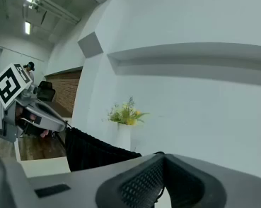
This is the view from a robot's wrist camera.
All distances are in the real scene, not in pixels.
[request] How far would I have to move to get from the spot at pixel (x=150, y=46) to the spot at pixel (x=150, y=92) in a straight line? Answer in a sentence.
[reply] The estimated distance from the spot at pixel (x=150, y=92) to the spot at pixel (x=150, y=46) is 0.320 meters.
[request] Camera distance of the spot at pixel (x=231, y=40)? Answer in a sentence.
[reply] The range from the camera to the spot at pixel (x=231, y=40) is 0.298 meters.
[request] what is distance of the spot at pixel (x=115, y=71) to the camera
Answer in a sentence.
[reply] Relative to the camera, the spot at pixel (x=115, y=71) sits at a depth of 1.055 meters.
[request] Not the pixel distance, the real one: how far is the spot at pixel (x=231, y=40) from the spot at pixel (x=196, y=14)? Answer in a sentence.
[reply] Taking depth into account, the spot at pixel (x=231, y=40) and the spot at pixel (x=196, y=14) are 0.288 meters apart.
